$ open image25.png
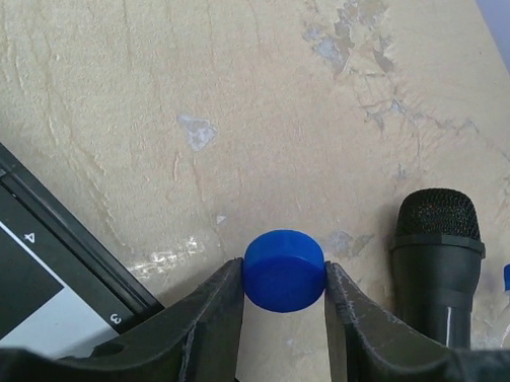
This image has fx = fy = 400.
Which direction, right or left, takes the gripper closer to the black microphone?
Right.
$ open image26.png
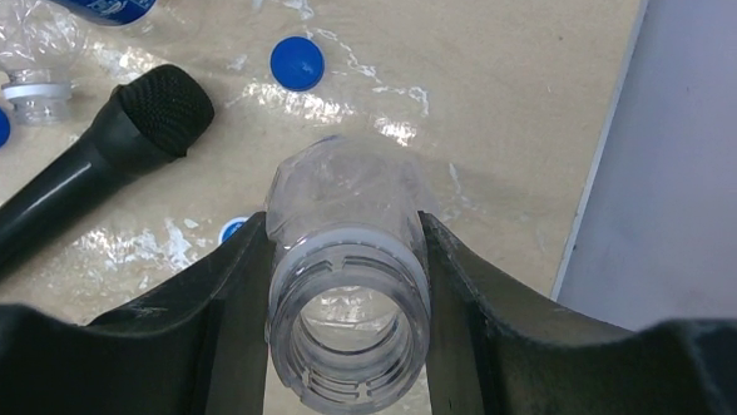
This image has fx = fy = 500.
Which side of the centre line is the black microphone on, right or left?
Left.
